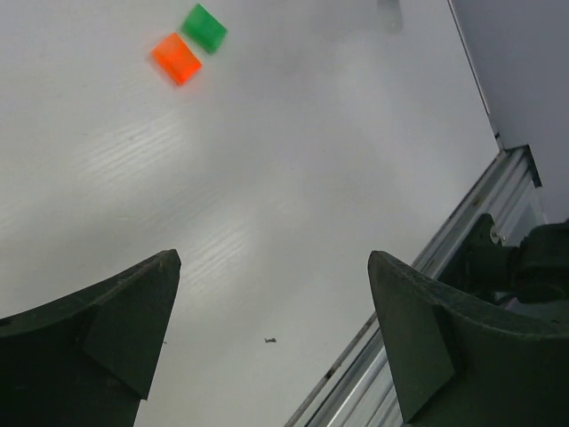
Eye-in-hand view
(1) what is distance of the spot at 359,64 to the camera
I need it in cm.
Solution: 39.7
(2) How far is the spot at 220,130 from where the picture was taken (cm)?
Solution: 28.9
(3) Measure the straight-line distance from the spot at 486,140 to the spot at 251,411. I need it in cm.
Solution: 54.8
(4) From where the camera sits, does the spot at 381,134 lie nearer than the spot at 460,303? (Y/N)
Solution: N
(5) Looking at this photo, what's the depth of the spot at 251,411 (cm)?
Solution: 28.8
